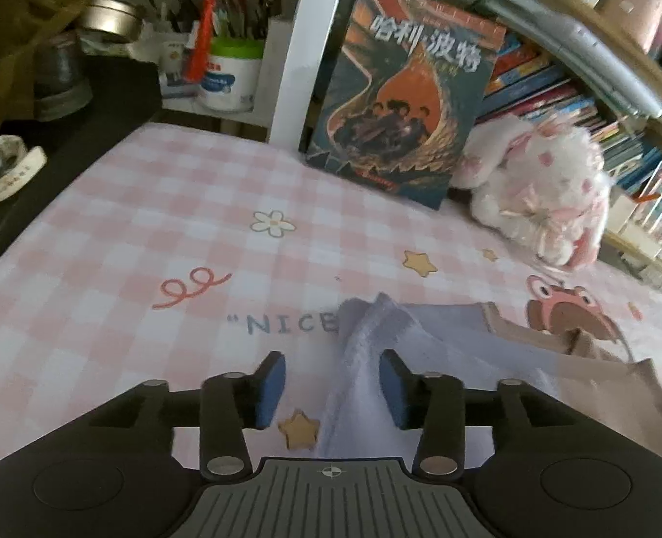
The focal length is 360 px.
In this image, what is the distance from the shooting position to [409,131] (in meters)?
0.368

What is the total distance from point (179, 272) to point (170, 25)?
1.590 feet

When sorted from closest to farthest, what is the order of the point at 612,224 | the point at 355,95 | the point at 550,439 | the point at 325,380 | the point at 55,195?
1. the point at 550,439
2. the point at 325,380
3. the point at 55,195
4. the point at 355,95
5. the point at 612,224

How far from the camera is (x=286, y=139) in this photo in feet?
1.373

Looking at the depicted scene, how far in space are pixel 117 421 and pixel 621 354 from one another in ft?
1.585

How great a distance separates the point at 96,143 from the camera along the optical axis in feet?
1.023

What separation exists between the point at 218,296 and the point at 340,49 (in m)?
0.292

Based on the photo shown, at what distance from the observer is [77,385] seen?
16.9 centimetres

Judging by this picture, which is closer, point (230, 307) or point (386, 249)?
point (230, 307)

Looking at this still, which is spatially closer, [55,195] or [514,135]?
[55,195]

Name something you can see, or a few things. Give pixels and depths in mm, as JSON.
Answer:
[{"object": "pink checked table mat", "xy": [138, 252], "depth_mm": 254}, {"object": "upright book", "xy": [405, 97], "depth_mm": 354}, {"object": "pink plush rabbit", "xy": [542, 189], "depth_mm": 365}]

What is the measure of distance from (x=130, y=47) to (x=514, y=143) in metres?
0.533

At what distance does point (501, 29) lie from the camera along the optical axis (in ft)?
0.970

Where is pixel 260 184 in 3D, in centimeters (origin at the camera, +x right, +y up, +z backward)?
(-7.2, 8.7, -36.2)

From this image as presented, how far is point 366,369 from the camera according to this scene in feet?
0.640

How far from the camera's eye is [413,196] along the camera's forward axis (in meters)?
0.397

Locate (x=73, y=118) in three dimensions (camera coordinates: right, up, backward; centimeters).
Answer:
(-26.8, 15.6, -28.3)

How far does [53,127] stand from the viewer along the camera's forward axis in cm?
26.6
